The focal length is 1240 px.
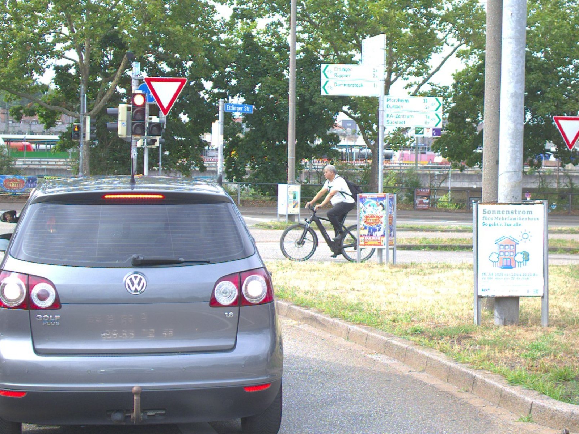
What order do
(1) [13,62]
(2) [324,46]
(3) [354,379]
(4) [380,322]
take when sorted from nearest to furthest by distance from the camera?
(3) [354,379]
(4) [380,322]
(1) [13,62]
(2) [324,46]

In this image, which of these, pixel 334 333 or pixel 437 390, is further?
pixel 334 333

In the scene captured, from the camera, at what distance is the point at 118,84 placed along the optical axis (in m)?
45.6

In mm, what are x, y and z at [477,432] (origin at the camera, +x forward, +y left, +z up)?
(7603, -1153, -1310)

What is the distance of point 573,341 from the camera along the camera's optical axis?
10.6m

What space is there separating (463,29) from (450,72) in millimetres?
2865

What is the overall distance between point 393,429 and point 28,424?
2307mm

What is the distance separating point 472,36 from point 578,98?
17.4 ft

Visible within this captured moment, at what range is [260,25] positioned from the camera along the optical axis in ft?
162

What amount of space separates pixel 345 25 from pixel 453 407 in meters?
38.5

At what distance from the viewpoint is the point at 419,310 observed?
13105 mm

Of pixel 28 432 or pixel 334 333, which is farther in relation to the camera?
pixel 334 333

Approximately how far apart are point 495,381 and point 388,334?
257 centimetres

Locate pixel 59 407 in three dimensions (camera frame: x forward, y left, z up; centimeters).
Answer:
(659, 123, -101)

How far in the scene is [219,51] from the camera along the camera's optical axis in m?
46.0

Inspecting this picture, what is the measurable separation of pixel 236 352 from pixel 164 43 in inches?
1648

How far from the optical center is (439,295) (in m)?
15.1

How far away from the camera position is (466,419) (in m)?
8.02

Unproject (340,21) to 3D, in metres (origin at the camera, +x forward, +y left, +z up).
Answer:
(45.74, -1.87, 7.15)

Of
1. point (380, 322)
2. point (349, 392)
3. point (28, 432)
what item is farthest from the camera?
point (380, 322)

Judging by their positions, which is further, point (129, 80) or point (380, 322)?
point (129, 80)

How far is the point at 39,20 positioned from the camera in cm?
4721

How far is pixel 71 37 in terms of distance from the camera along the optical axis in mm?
46697
